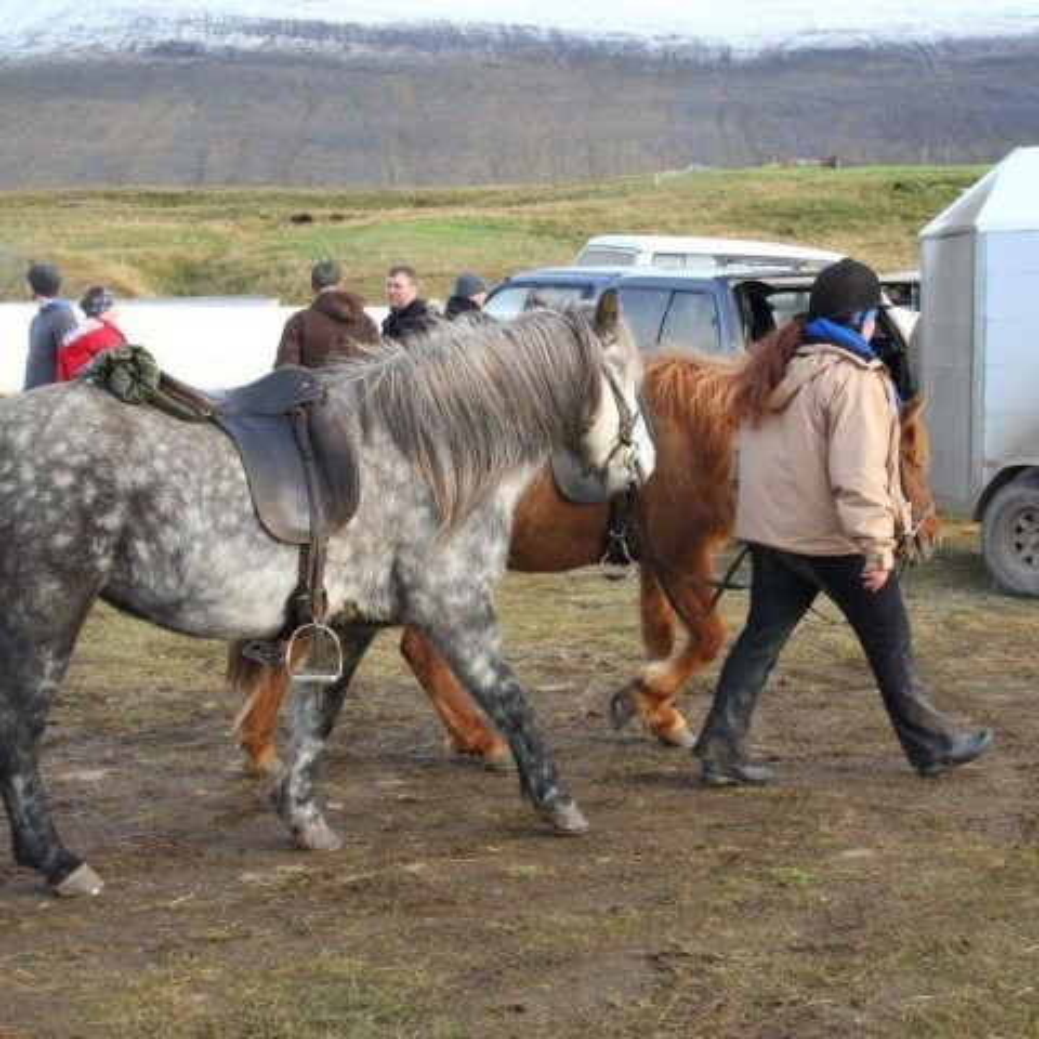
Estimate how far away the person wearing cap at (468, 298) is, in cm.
1039.1
